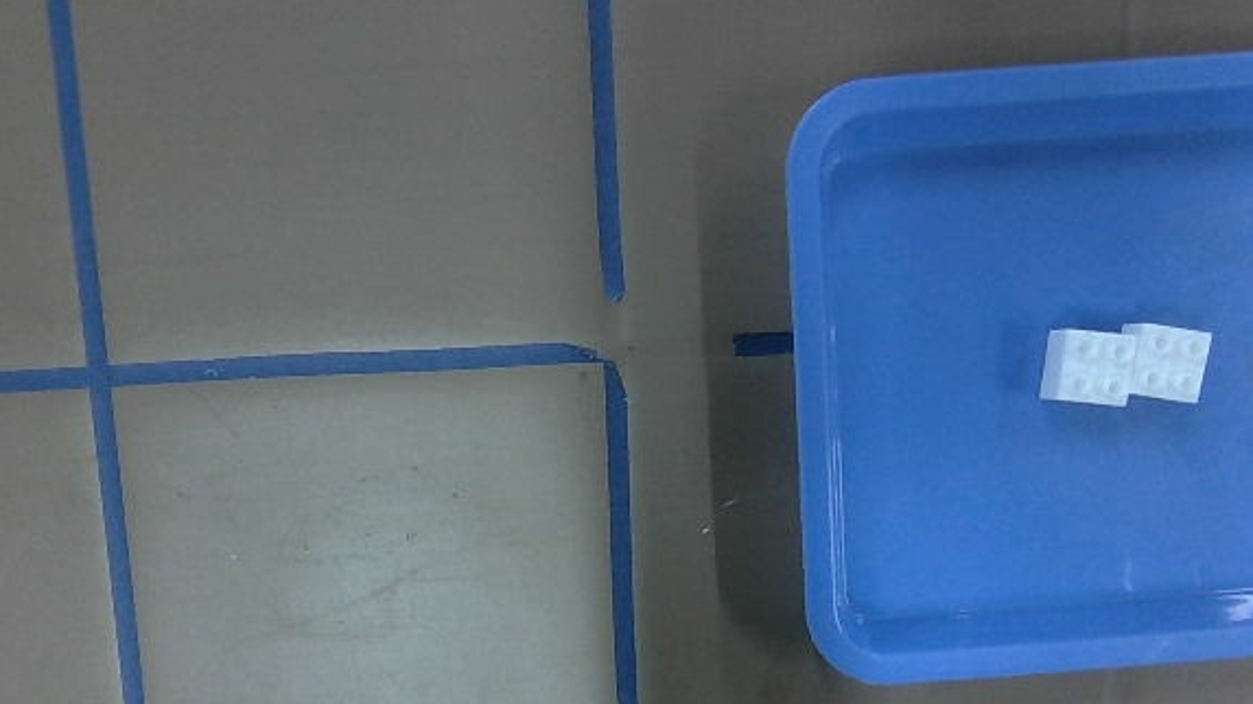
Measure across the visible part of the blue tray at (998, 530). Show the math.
True size ≈ 26.6 cm
Opposite edges: (1037, 68), (1064, 670)
Size in pixels = √((1064 - 1037)² + (670 - 68)²) = 603 px
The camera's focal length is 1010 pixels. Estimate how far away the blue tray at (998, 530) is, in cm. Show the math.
Depth = focal length · true size / size in pixels = 1010 · 26.6 / 603 = 44.6 cm
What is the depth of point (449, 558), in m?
0.488
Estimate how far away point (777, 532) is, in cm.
48.8
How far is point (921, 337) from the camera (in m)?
0.475
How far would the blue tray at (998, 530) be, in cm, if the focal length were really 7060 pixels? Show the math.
Depth = focal length · true size / size in pixels = 7060 · 26.6 / 603 = 311.4 cm
